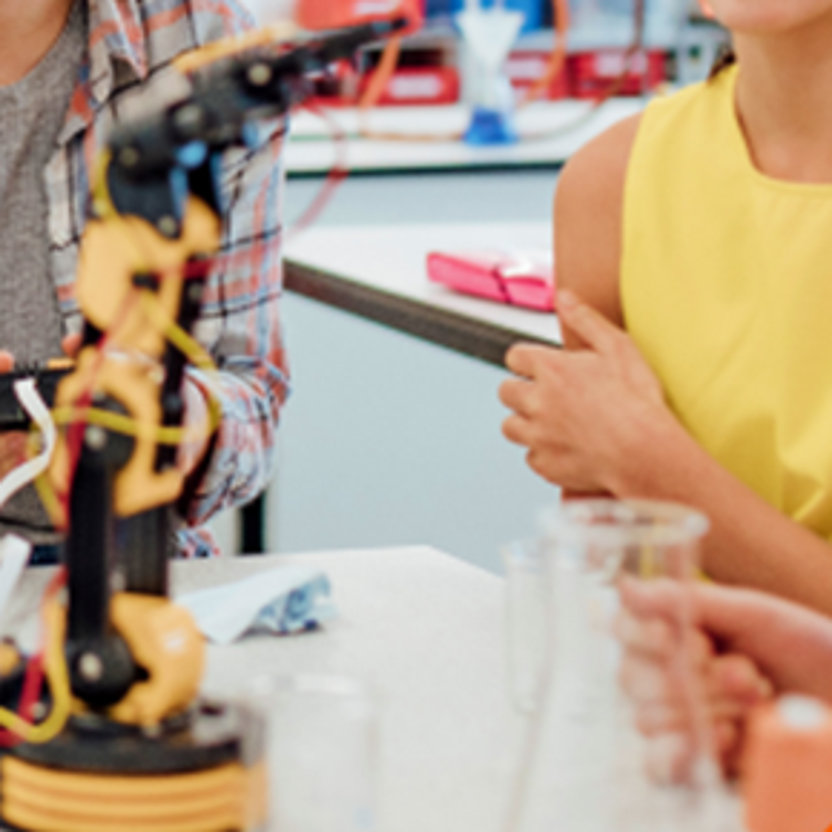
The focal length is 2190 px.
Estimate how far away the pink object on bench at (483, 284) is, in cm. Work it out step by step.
Endpoints: (425, 262), (555, 291)
Real size: about 13.8 cm
Size in the image = sqrt((555 - 425)^2 + (291 - 262)^2) = 133 px
Depth = focal length * real size / size in the image = 2190 * 13.8 / 133 = 227.2 cm
